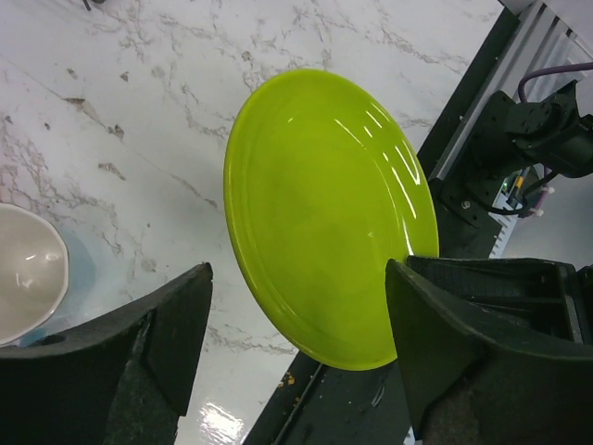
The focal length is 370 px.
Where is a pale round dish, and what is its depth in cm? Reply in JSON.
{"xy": [33, 254], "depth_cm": 30.7}
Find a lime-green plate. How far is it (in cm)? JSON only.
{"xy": [328, 199], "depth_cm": 19.5}
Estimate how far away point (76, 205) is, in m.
0.324
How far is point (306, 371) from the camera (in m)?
0.370
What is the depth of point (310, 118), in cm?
18.7
